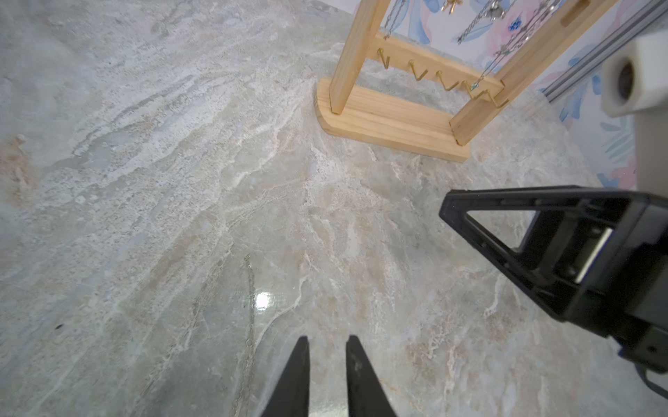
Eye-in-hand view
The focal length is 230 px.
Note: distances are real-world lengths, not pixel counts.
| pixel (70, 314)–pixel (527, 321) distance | 16.5in |
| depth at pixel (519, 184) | 15.6in |
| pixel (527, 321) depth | 10.7in |
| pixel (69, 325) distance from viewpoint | 5.7in |
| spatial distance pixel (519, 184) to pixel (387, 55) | 12.6in |
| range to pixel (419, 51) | 10.2in |
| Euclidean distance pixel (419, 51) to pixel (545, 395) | 14.4in |
